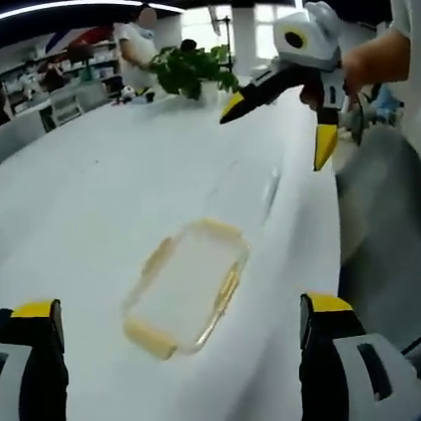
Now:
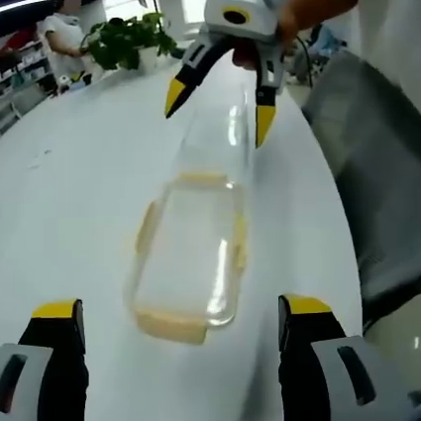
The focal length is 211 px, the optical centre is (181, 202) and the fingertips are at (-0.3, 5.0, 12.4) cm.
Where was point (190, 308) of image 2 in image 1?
[170, 330]
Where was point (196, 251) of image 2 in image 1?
[191, 288]
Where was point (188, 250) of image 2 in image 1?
[185, 286]
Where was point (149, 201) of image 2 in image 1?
[165, 236]
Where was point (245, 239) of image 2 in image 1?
[231, 291]
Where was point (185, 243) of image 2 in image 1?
[184, 280]
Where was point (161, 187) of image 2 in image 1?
[181, 227]
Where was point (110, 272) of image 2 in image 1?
[116, 286]
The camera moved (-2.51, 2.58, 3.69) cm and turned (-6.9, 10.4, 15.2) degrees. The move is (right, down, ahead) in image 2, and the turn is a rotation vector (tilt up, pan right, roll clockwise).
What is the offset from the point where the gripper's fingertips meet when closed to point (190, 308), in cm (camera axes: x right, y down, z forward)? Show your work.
Match in image 1: (170, 330)
Lens distortion: too large to triangulate
Depth ≈ 18.1 cm
Right of the camera ≈ 0.9 cm
Down from the camera ≈ 10.0 cm
From the fingertips = (right, down, depth) - fingertips = (0.9, 10.0, 18.1) - (-0.3, 5.0, 12.4) = (1.2, 5.0, 5.7) cm
Would closing now pinch that exact spot? no
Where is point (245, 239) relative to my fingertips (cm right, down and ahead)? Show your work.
Match in image 1: (231, 291)
Lens distortion: too large to triangulate
Depth ≈ 21.8 cm
Right of the camera ≈ 6.9 cm
Down from the camera ≈ 3.9 cm
From the fingertips = (right, down, depth) - fingertips = (6.9, 3.9, 21.8) - (-0.3, 5.0, 12.4) = (7.2, -1.1, 9.4) cm
Would closing now pinch that exact spot? no
